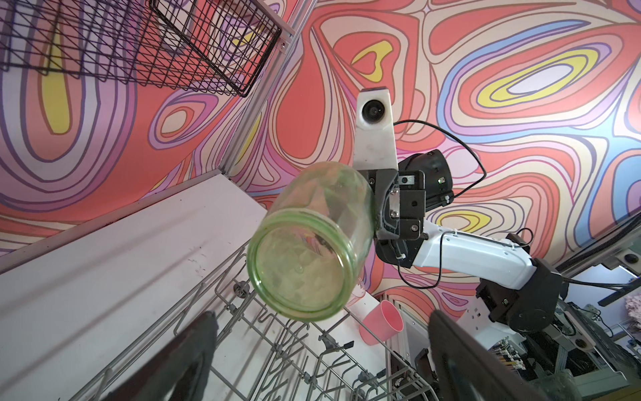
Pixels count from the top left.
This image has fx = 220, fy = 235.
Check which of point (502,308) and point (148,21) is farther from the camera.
Point (502,308).
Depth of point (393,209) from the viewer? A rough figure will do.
Roughly 22 centimetres.
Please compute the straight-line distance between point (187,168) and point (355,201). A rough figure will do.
Roughly 63 centimetres.
